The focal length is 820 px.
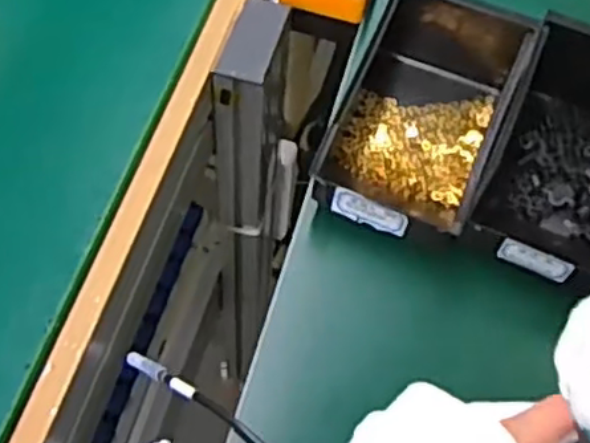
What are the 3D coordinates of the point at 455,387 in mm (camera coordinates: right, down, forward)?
(100, 104, 541)

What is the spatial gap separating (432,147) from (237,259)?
312 mm

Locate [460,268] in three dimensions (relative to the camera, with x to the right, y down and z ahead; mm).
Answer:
(107, 30, 554)

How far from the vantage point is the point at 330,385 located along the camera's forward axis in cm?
54.4

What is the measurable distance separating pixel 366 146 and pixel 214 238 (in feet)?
1.105

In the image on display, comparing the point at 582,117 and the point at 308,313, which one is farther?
the point at 582,117

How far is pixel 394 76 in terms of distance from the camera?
644 mm

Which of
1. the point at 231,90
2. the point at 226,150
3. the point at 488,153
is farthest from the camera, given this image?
the point at 226,150

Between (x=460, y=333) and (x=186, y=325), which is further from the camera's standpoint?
(x=186, y=325)

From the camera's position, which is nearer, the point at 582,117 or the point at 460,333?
the point at 460,333

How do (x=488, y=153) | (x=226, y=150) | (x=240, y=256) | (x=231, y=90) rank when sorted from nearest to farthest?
(x=488, y=153)
(x=231, y=90)
(x=226, y=150)
(x=240, y=256)

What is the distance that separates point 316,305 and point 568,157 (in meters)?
0.215

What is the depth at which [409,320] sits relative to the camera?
55.3 cm

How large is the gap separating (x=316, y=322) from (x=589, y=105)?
26.8cm

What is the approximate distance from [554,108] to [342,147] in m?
0.166

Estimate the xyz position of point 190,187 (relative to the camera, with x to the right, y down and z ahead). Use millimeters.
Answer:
(-93, -30, 724)

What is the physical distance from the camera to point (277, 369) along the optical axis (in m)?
0.542

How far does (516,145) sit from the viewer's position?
60.5cm

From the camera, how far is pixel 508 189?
594 millimetres

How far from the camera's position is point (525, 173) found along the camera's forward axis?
60.1cm

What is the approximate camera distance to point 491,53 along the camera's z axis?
637mm

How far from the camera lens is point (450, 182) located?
59.4 centimetres

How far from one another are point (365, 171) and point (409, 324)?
4.37 inches
